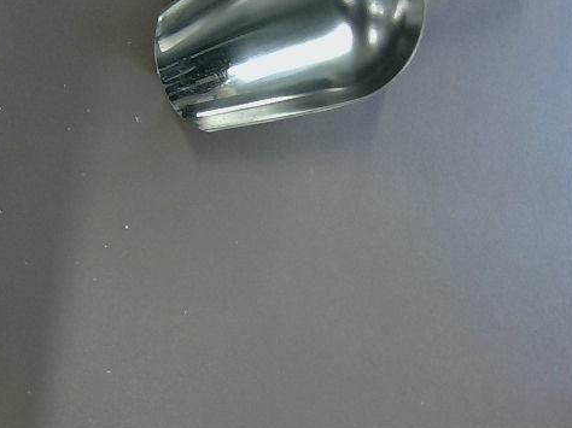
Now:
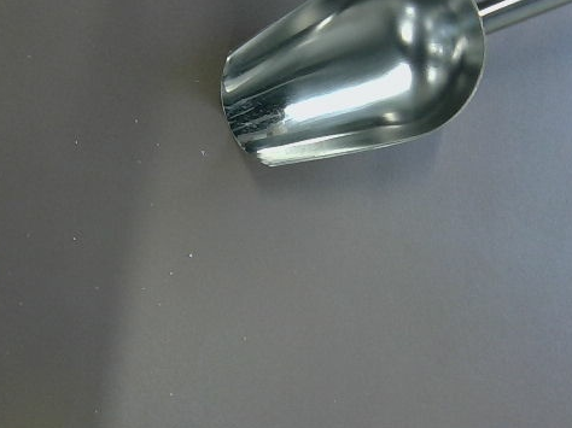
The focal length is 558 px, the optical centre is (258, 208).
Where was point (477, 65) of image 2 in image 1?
[417, 26]
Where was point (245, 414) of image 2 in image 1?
[187, 389]
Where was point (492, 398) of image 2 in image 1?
[437, 365]
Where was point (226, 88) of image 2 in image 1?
[159, 49]
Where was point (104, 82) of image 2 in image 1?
[28, 43]
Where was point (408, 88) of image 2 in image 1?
[349, 49]
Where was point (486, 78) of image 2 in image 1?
[428, 40]
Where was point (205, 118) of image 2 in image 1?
[139, 82]
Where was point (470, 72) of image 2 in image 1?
[410, 33]
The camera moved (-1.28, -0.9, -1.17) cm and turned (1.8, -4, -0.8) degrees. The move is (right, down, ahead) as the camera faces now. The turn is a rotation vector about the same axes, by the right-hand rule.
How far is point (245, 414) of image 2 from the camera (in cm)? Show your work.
Same point in image 1: (187, 389)
Lens distortion: small
Corrected for the turn = (187, 389) rotated by (-1.8, 4, 0.8) degrees = (223, 407)
Shift in x = 223 - 245 = -22 px
Pixels from centre = 223 - 258 = -35 px
Depth = (focal length · move right - pixels from centre · move ahead) / shift = (558 · (-1.28) - (-35) · (-1.17)) / (-22) = (-714.24 - 40.95) / (-22) = -755.19 / (-22) = 34.3 cm
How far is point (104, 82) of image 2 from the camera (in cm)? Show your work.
Same point in image 1: (28, 43)
Lens distortion: small
Corrected for the turn = (28, 43) rotated by (-1.8, 4, 0.8) degrees = (76, 63)
Shift in x = 76 - 104 = -28 px
Pixels from centre = 76 - 258 = -182 px
Depth = (focal length · move right - pixels from centre · move ahead) / shift = (558 · (-1.28) - (-182) · (-1.17)) / (-28) = (-714.24 - 212.94) / (-28) = -927.18 / (-28) = 33.1 cm
